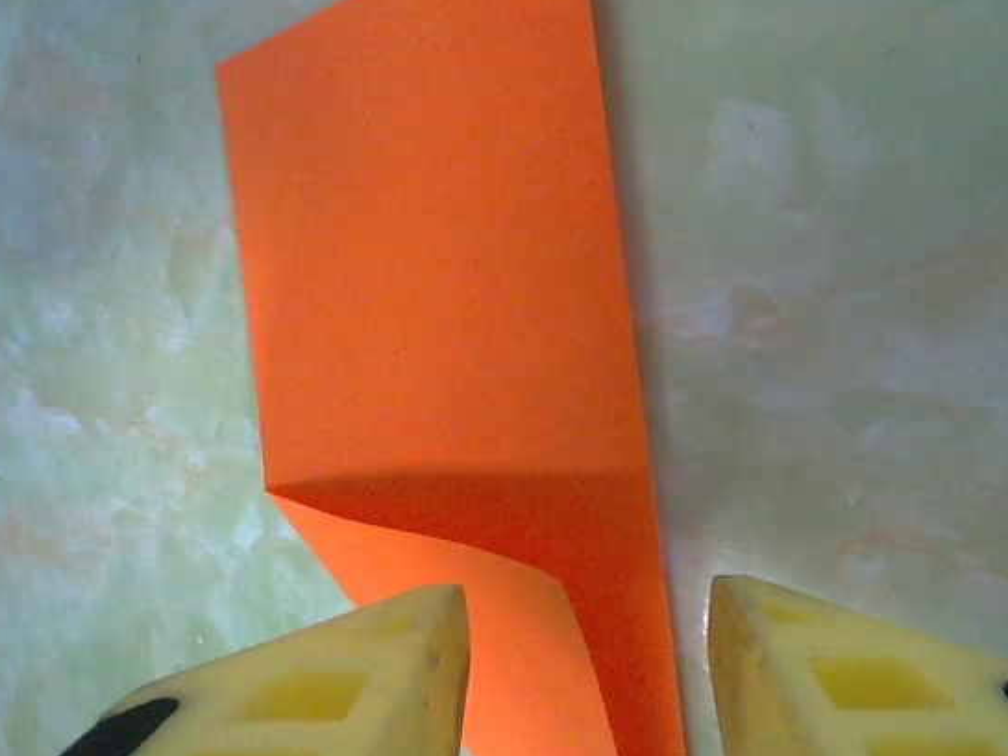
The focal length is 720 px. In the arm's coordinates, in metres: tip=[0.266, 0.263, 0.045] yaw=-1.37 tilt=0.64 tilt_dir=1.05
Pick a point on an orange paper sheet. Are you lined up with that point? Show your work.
Orange paper sheet: at (452, 411)
Going straight down, the gripper lands at: (682, 542)
Gap right in the image ≈ -0.046 m
Gap up in the image ≈ 0.021 m
Image right, in the arm's axes = (cos(yaw), sin(yaw)) = (cos(-1.37), sin(-1.37)) = (0.199, -0.980)
Image up, in the arm's axes = (-sin(yaw), cos(yaw)) = (0.980, 0.199)
Move = gap right * image right + gap up * image up = -0.046 * (0.199, -0.980) + 0.021 * (0.980, 0.199) = (0.011, 0.049) m
New position = tip + move = (0.266, 0.263) + (0.011, 0.049) = (0.277, 0.312) m
Length of the move = sqrt(0.011^2 + 0.049^2) = 0.050 m
Lined up (within 0.02 m)? 0.050 >= 0.02, so no
